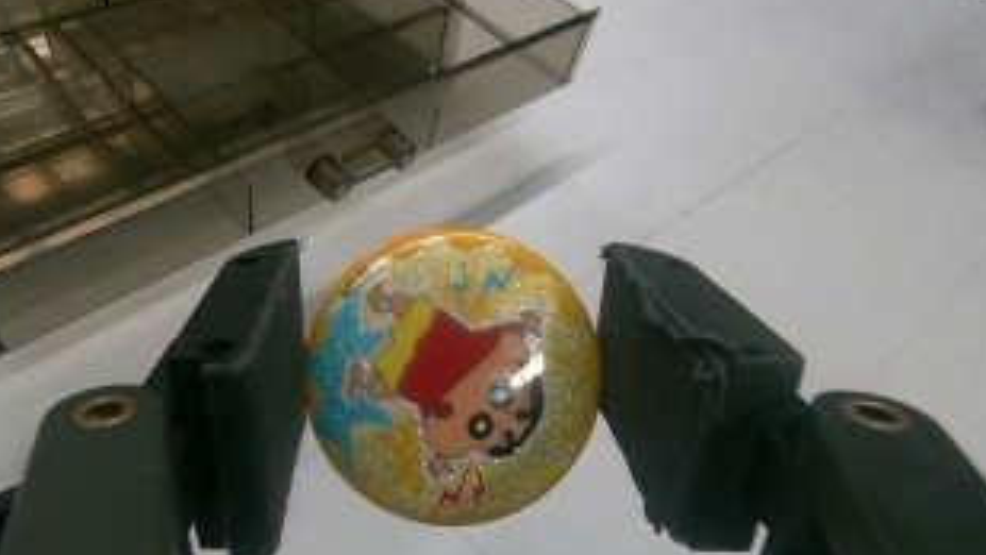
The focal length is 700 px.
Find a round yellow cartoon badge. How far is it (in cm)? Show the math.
Location: (454, 381)
Edges: (454, 231), (454, 524)
Size in pixels = 524 − 231 = 293 px
Physical size ≈ 4.1 cm
Depth = focal length × physical size ÷ size in pixels = 700 × 4.1 ÷ 293 = 9.8 cm
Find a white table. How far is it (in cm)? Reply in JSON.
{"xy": [847, 186], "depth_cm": 30.6}
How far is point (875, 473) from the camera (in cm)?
6.5
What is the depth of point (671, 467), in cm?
8.6
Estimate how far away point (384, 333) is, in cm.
9.4
